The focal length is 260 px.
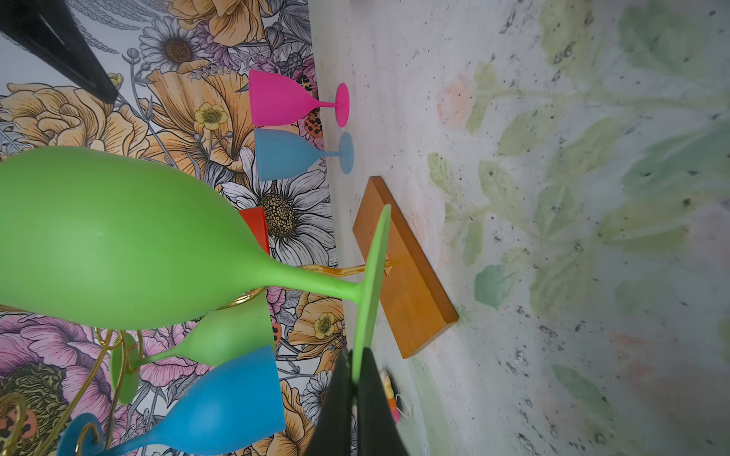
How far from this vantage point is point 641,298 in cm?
14.1

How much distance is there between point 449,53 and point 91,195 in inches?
10.95

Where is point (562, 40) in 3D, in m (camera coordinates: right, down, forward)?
(0.131, -0.106, 0.162)

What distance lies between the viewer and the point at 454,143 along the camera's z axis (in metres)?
0.252

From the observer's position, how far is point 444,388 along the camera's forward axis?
0.998ft

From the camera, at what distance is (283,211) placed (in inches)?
25.04

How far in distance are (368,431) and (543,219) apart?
18.6 centimetres

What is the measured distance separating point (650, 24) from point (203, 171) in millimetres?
661

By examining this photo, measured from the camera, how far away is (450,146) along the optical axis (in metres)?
0.257

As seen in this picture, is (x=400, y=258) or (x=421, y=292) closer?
(x=421, y=292)

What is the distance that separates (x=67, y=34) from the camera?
5.72 inches

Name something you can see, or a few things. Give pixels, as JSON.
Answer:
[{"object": "pink glass", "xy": [278, 99]}]

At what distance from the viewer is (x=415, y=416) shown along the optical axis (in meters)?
0.372

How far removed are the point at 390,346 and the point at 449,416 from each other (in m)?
0.132

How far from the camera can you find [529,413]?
0.209m

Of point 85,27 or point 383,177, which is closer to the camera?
point 383,177

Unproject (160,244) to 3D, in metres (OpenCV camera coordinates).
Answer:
(-0.072, 0.009, 0.095)

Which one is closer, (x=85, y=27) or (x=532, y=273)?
(x=532, y=273)
